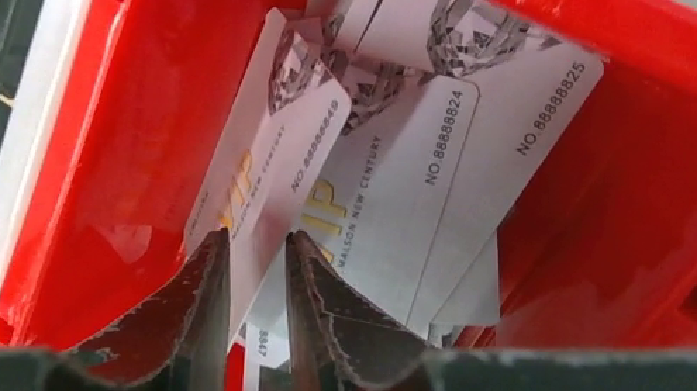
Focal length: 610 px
Does the cards at [459, 144] lie more than 9 centimeters away from the gripper's fingertips in a direct line? Write 1 for yes and 0 for no.

0

Is the cards at [459, 144] to the left or right of the red bin at [655, 201] in the image?

left

